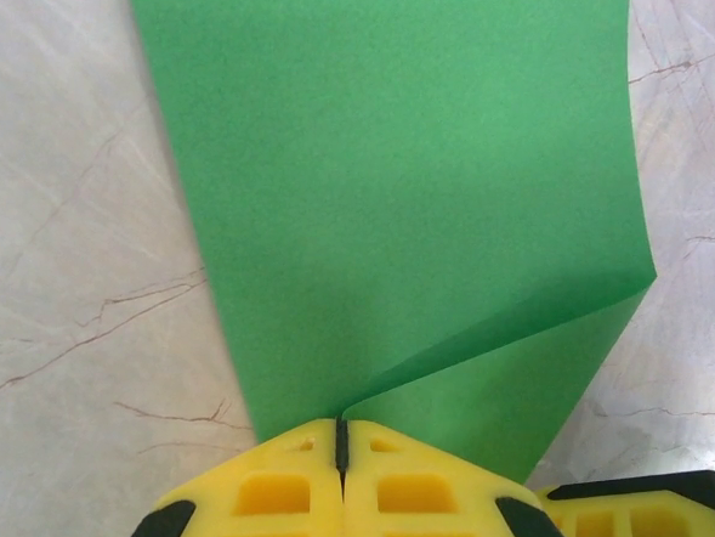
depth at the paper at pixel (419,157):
8.8 cm.
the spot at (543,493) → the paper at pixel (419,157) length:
9.0 cm.
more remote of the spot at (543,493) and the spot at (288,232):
The spot at (543,493).
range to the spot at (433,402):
10.2 cm.
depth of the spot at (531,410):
11.5 cm.
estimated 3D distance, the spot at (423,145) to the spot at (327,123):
1.9 cm.
